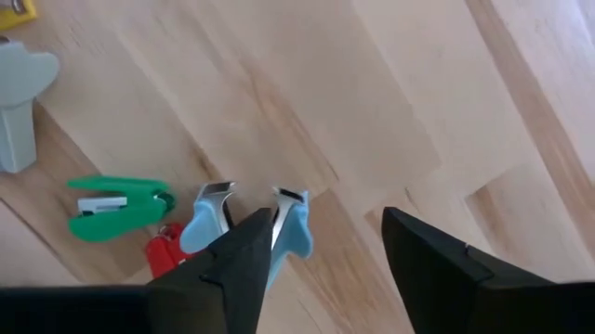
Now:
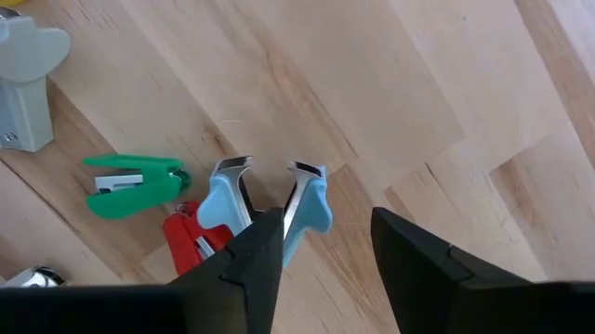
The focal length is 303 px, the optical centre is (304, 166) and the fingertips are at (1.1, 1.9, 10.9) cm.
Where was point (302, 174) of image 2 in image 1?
[285, 199]
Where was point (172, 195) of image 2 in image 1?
[156, 217]
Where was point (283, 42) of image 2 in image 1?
[269, 70]
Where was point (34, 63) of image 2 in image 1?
[21, 87]
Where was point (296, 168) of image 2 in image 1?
[279, 194]
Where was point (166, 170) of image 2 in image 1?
[151, 193]
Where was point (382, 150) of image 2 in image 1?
[363, 176]
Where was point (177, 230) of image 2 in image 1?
[159, 253]
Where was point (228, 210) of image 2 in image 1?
[212, 234]
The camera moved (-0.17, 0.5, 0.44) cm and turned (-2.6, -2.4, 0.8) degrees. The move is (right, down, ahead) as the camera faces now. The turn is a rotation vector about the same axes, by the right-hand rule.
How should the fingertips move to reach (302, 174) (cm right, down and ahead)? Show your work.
In image 1: (285, 199)
Lens distortion: small, but the parallax is too slight for a reliable depth
Depth by eye ≈ 12.0 cm
Right of the camera = (x - centre x) * depth / focal length = (302 - 304) * 12.0 / 303 = -0.1 cm
Down from the camera = (y - centre y) * depth / focal length = (174 - 166) * 12.0 / 303 = 0.3 cm
From the fingertips = (right, down, depth) - fingertips = (-0.1, 0.3, 12.0) - (1.1, 1.9, 10.9) = (-1.2, -1.6, 1.1) cm
Between the fingers? no
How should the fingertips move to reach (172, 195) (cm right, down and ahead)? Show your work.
In image 1: (156, 217)
Lens distortion: small
Without the rotation = (156, 217) rotated by (2.6, 2.4, -0.8) degrees = (173, 204)
Shift in y = 204 - 195 = 9 px, too small to triangulate
Depth by eye ≈ 12.8 cm
Right of the camera = (x - centre x) * depth / focal length = (172 - 304) * 12.8 / 303 = -5.6 cm
Down from the camera = (y - centre y) * depth / focal length = (195 - 166) * 12.8 / 303 = 1.2 cm
From the fingertips = (right, down, depth) - fingertips = (-5.6, 1.2, 12.8) - (1.1, 1.9, 10.9) = (-6.7, -0.7, 1.9) cm
Between the fingers? no
